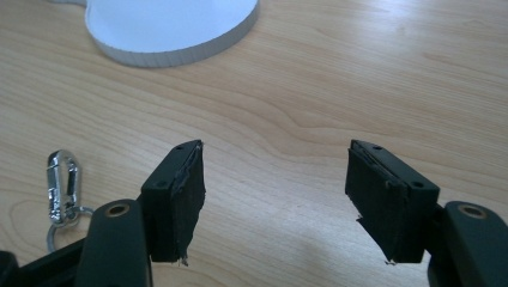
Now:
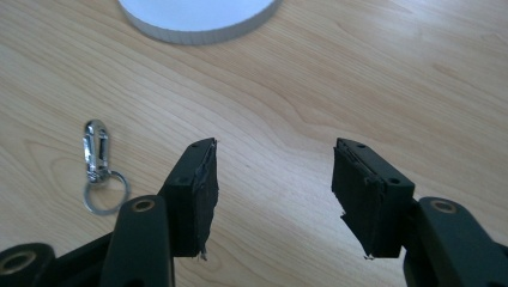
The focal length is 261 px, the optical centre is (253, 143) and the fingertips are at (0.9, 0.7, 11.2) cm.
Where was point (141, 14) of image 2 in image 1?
[114, 43]
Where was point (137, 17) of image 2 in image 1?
[109, 45]
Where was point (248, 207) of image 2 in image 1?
[247, 229]
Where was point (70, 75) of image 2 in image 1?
[38, 112]
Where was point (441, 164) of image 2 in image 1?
[461, 150]
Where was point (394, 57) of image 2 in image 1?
[382, 52]
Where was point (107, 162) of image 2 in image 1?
[77, 198]
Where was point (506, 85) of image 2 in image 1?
[504, 63]
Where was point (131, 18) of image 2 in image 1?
[104, 49]
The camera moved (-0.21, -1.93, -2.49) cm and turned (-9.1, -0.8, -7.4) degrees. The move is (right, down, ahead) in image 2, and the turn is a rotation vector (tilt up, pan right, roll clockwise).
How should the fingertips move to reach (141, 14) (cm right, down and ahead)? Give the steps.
Match in image 1: (114, 43)
Lens distortion: small
Corrected for the turn = (114, 43) rotated by (9.1, 0.8, 7.4) degrees = (125, -26)
Disparity in y = -26 - 14 = -40 px
Pixels from centre = -26 - 143 = -169 px
Depth = (focal length * move down - pixels from centre * move ahead) / disparity = (261 * (-1.93) - (-169) * (-2.49)) / (-40) = (-503.73 - 420.81) / (-40) = -924.54 / (-40) = 23.1 cm
Right of the camera = (x - centre x) * depth / focal length = (141 - 253) * 23.1 / 261 = -9.9 cm
Down from the camera = (y - centre y) * depth / focal length = (14 - 143) * 23.1 / 261 = -11.4 cm
Offset = (right, down, depth) - fingertips = (-9.9, -11.4, 23.1) - (0.9, 0.7, 11.2) = (-10.8, -12.1, 11.9) cm
Would closing now pinch that exact spot? no
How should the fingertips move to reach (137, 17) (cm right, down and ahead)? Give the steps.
Match in image 1: (109, 45)
Lens distortion: small
Corrected for the turn = (109, 45) rotated by (9.1, 0.8, 7.4) degrees = (120, -24)
Disparity in y = -24 - 17 = -41 px
Pixels from centre = -24 - 143 = -167 px
Depth = (focal length * move down - pixels from centre * move ahead) / disparity = (261 * (-1.93) - (-167) * (-2.49)) / (-41) = (-503.73 - 415.83) / (-41) = -919.56 / (-41) = 22.4 cm
Right of the camera ≈ -10.1 cm
Down from the camera ≈ -10.9 cm
Offset = (right, down, depth) - fingertips = (-10.1, -10.9, 22.4) - (0.9, 0.7, 11.2) = (-11.0, -11.6, 11.2) cm
Would closing now pinch that exact spot? no
